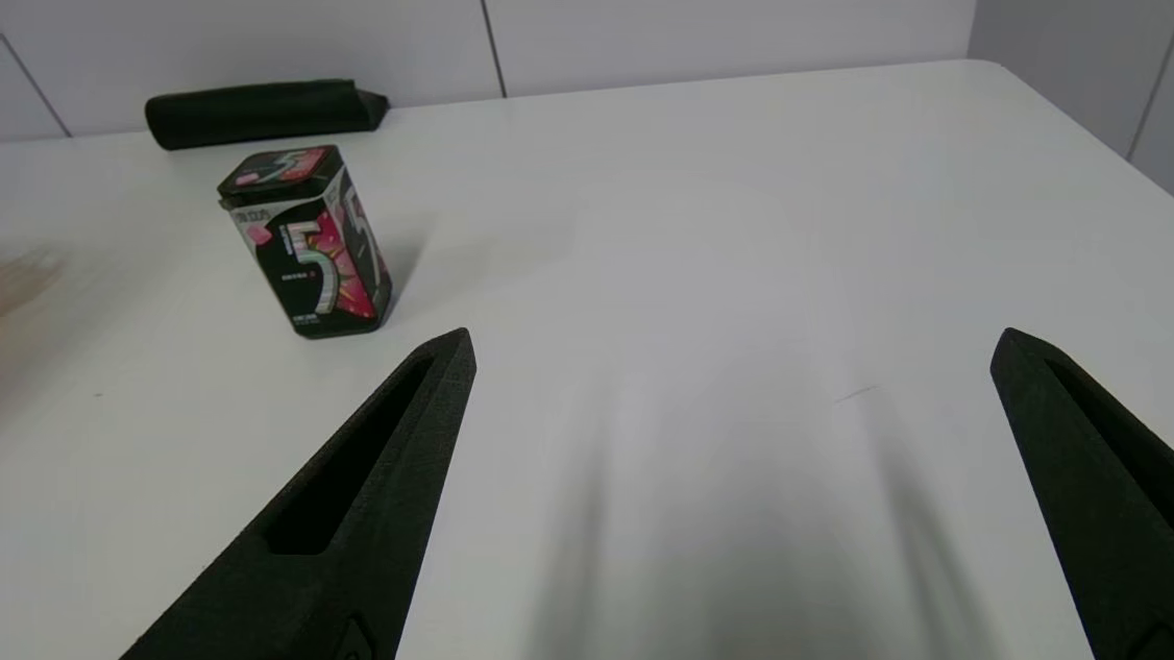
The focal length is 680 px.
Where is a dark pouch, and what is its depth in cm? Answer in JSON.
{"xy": [266, 111], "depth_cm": 50.6}
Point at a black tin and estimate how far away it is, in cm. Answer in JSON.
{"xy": [306, 243], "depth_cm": 28.6}
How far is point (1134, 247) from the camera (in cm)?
33.5
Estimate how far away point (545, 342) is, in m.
0.307
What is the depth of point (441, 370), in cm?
11.7
